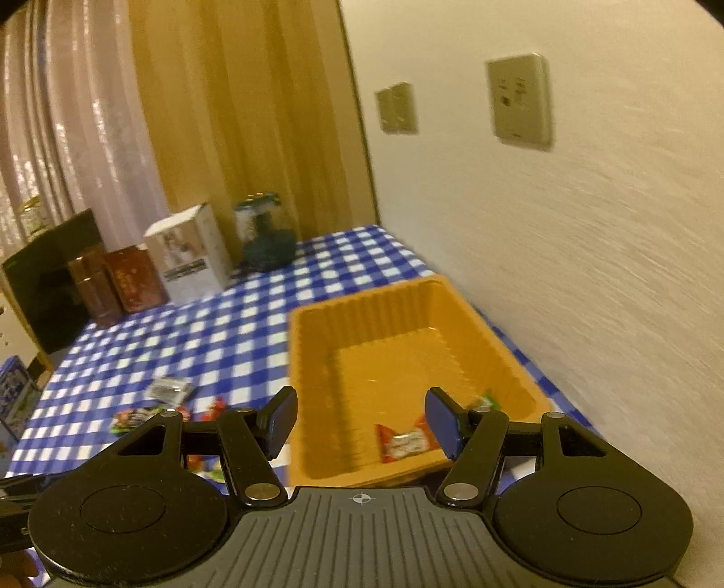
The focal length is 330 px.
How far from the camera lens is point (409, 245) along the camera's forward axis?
0.705 metres

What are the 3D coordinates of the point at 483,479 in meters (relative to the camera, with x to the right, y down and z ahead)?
(0.025, 0.034, 0.061)

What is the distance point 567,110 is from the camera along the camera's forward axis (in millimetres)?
203

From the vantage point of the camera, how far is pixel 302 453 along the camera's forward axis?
10.01 inches

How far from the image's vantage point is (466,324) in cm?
37.1

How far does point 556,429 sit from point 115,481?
106 millimetres

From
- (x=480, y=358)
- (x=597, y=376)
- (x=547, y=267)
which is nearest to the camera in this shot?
(x=597, y=376)

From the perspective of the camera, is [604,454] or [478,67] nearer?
[604,454]

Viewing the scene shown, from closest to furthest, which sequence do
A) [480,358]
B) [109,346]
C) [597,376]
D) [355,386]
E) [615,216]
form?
[615,216] < [597,376] < [480,358] < [355,386] < [109,346]

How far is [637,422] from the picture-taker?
0.211 meters

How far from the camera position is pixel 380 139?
663mm

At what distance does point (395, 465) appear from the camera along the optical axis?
230mm

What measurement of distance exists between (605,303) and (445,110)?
1.036 ft

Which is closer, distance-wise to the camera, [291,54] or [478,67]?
[478,67]

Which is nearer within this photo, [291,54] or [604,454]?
[604,454]

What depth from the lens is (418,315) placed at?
1.500ft

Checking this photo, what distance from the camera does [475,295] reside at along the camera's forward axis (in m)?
0.477

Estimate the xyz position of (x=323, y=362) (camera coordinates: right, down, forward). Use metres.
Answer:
(-0.047, 0.064, 0.431)

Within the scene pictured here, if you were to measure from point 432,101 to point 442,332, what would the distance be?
1.075 ft

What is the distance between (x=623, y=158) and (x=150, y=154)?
1766 mm

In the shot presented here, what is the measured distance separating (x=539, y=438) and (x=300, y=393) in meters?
0.264

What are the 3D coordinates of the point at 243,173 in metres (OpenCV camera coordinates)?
(-0.275, -0.330, 0.720)

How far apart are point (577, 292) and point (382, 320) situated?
0.254 m
